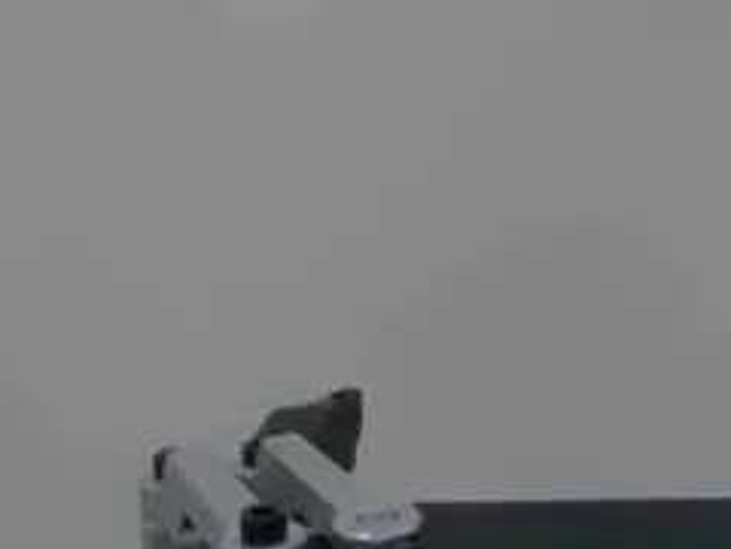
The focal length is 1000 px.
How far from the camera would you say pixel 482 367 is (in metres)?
0.57

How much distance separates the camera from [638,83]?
21.20 inches

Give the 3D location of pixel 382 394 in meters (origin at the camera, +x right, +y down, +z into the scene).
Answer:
(0.011, 0.066, 0.574)

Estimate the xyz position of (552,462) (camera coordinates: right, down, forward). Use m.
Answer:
(0.107, 0.105, 0.569)

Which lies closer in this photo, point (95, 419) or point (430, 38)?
point (430, 38)

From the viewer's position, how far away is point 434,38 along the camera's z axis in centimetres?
54.5

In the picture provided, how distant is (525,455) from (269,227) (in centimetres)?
19.2

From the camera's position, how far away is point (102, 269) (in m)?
0.58

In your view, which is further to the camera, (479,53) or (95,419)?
(95,419)

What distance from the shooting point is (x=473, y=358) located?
570 millimetres

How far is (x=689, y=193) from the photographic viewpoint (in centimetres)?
54.4

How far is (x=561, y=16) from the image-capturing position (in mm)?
537

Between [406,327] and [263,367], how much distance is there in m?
0.08

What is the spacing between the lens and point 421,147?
1.819 feet

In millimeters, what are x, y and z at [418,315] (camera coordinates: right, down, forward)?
(32, 22, 571)

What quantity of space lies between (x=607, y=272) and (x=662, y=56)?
125 millimetres

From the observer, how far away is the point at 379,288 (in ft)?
1.88

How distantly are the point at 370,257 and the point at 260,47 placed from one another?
13.1cm

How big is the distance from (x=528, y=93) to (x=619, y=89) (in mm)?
51

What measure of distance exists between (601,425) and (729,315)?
0.10m
